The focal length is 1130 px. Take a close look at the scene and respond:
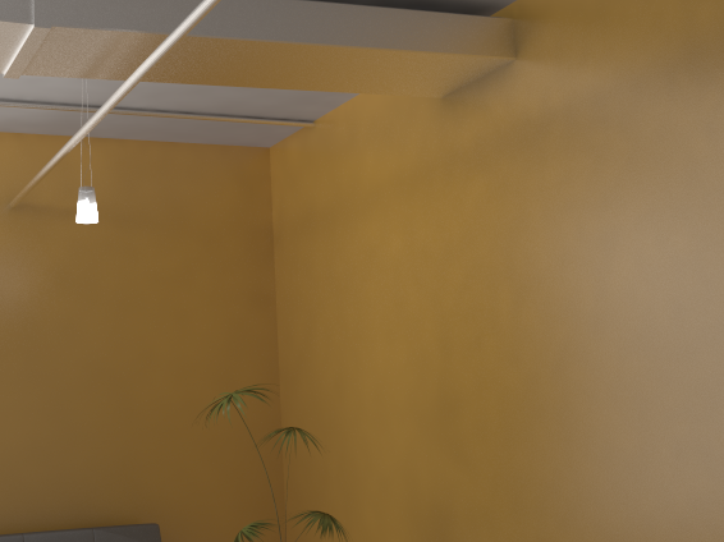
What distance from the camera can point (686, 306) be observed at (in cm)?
652

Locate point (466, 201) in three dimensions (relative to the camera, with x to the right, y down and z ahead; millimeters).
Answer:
(771, -519, 8528)

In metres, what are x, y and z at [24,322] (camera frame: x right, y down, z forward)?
(-3.17, 0.49, 10.46)

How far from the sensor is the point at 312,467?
1085 centimetres

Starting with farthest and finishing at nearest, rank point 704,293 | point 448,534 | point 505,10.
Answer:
point 448,534 > point 505,10 > point 704,293

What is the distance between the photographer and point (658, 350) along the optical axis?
672 centimetres

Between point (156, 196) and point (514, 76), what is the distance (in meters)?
4.53

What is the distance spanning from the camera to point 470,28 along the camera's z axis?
784 cm

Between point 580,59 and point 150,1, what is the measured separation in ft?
9.00

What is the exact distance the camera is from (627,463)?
273 inches

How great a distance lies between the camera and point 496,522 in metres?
8.14

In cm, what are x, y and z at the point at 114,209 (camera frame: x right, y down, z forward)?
(-243, -61, 1101)

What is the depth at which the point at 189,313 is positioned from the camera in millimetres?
11228

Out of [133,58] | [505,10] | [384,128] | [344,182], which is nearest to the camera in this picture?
[133,58]

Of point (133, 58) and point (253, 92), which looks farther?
point (253, 92)

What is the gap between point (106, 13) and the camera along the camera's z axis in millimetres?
6639

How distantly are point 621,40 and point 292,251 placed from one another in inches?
197

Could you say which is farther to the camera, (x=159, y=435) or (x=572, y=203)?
(x=159, y=435)

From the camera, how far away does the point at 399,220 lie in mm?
9416

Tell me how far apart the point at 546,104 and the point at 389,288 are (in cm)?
247

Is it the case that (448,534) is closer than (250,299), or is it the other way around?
(448,534)

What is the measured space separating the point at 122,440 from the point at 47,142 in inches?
117

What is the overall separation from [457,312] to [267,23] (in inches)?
107
